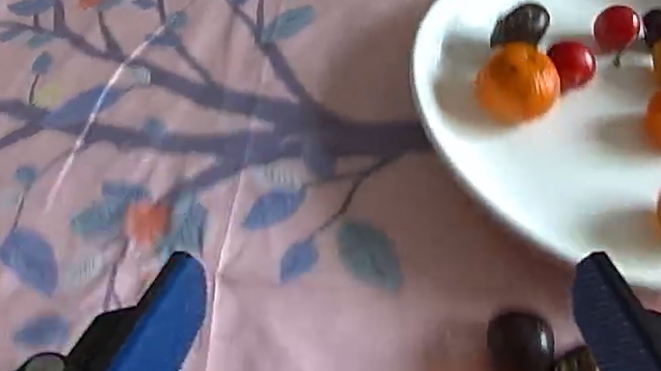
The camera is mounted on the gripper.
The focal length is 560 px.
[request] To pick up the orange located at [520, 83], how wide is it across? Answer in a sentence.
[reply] Side to side, the width of the orange located at [520, 83] is about 41 millimetres.
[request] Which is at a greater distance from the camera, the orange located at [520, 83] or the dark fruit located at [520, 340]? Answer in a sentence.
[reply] When the orange located at [520, 83] and the dark fruit located at [520, 340] are compared by camera distance, the farther is the orange.
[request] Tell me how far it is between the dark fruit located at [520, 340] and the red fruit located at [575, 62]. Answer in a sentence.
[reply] In the real scene, the dark fruit located at [520, 340] and the red fruit located at [575, 62] are separated by 166 millimetres, point to point.
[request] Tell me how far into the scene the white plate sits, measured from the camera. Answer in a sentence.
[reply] From the viewpoint of this photo, the white plate is 275 millimetres away.
